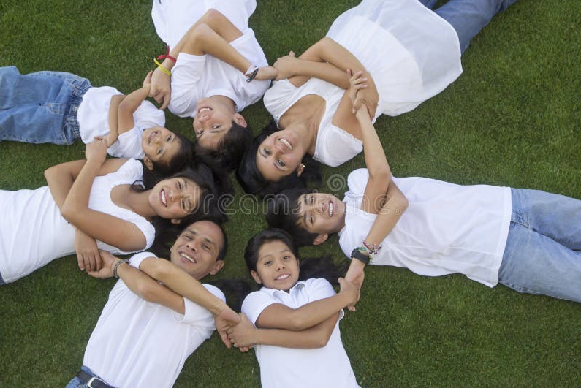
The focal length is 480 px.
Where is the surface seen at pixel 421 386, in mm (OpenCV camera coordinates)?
(1007, 1485, 3692)

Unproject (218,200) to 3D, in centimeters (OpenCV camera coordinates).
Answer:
(-59, 5, 389)

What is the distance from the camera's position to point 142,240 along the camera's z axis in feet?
11.4

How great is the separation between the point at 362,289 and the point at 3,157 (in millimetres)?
3152

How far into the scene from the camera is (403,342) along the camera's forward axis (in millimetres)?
3776

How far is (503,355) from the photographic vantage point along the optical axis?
3.70 meters

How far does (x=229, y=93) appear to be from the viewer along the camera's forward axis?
3834 mm

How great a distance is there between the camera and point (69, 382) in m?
3.35

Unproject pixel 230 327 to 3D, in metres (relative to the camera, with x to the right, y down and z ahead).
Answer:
(-0.42, 0.93, 3.35)

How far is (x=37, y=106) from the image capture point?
375 cm

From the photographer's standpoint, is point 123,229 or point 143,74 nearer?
point 123,229

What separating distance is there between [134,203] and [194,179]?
477 millimetres

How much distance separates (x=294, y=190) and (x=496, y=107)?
186 centimetres

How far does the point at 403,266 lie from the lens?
12.1 feet

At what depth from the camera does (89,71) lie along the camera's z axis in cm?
412

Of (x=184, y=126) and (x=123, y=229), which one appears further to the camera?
(x=184, y=126)

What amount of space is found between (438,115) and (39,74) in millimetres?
3273

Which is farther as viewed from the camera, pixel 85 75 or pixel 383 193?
pixel 85 75

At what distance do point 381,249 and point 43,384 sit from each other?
2.78 meters

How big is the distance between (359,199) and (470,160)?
1.10m

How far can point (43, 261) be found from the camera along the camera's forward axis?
3.57 metres
